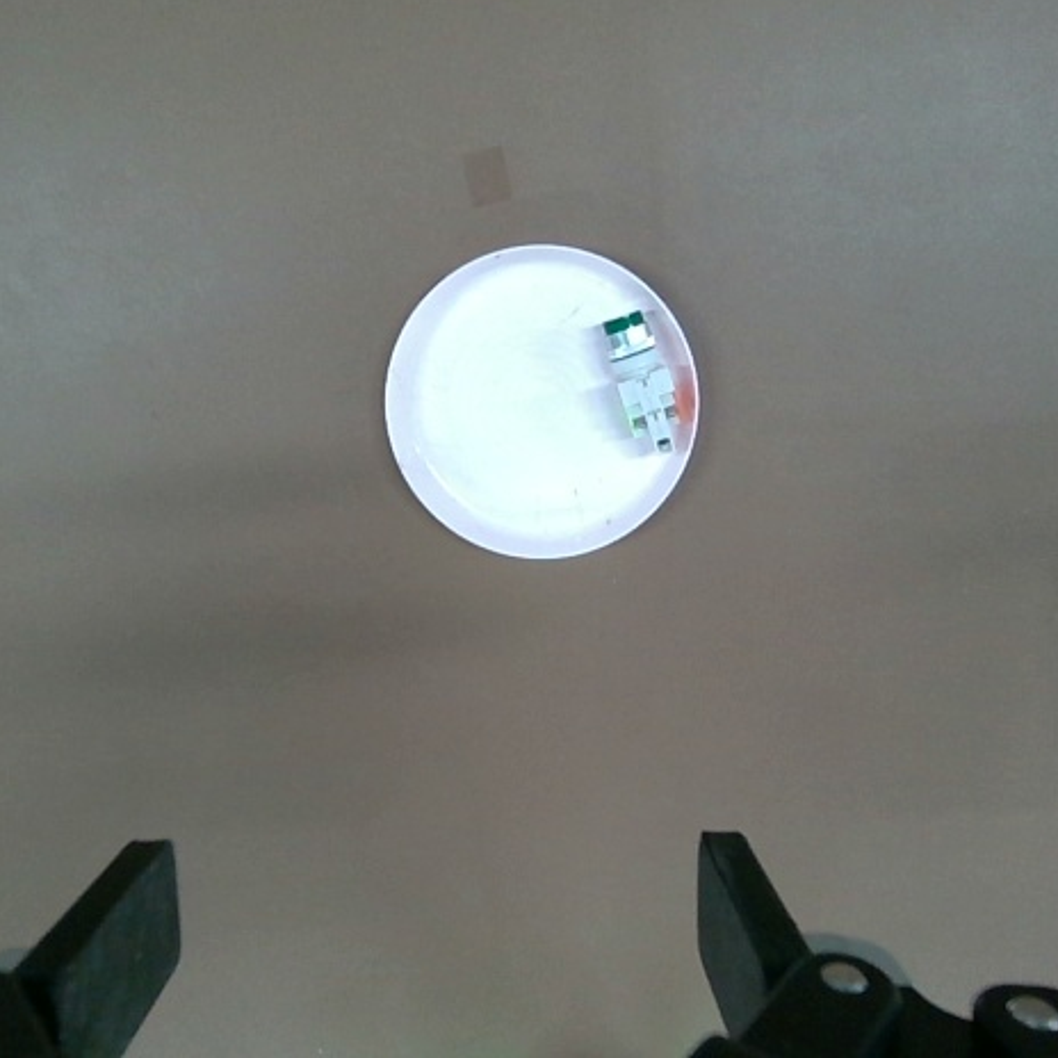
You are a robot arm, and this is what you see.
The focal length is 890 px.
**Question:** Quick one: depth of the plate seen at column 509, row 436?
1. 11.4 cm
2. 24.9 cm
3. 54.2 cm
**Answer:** 3.

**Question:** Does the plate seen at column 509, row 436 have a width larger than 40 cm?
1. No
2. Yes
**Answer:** 1.

